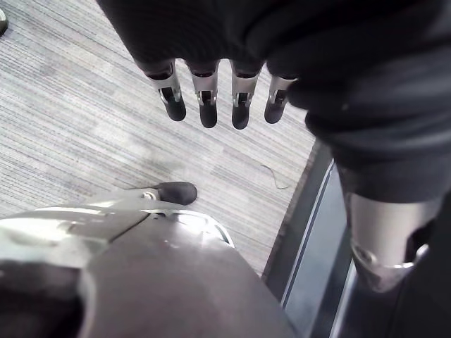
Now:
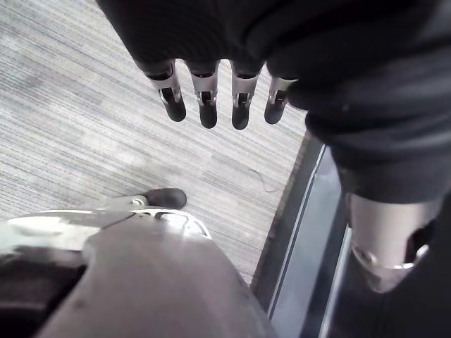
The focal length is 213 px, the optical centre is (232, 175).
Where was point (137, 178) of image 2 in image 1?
[148, 170]
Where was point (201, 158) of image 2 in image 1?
[213, 152]
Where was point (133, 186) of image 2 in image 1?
[144, 178]
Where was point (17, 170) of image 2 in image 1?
[30, 158]
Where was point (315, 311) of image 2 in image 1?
[326, 311]
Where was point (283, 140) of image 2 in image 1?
[297, 136]
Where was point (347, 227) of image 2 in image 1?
hidden
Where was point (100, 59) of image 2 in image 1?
[113, 49]
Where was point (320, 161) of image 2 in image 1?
hidden
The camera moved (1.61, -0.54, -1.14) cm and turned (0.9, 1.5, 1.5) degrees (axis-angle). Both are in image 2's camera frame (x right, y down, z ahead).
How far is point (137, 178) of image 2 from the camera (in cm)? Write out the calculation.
Match in image 1: (148, 170)
Lens distortion: small
Without the rotation = (148, 170) rotated by (-0.9, -1.5, -1.5) degrees = (141, 176)
Shift in x = 141 - 137 = 4 px, too small to triangulate
Estimated depth ≈ 55.3 cm
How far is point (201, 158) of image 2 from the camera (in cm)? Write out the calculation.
Match in image 1: (213, 152)
Lens distortion: small
Without the rotation = (213, 152) rotated by (-0.9, -1.5, -1.5) degrees = (207, 156)
Shift in x = 207 - 201 = 6 px, too small to triangulate
Estimated depth ≈ 60.1 cm
